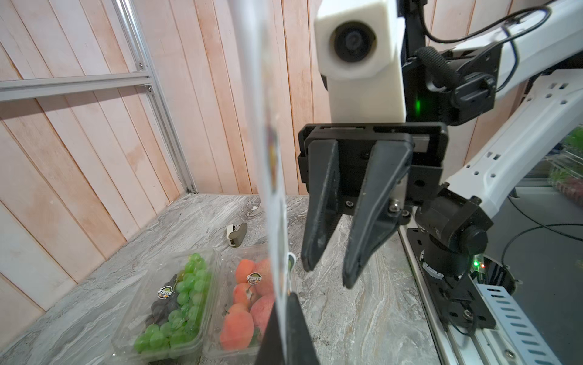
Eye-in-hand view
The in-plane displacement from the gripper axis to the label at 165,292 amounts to 0.197 metres left and 0.205 metres down.
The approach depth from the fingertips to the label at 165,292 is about 0.162 metres.
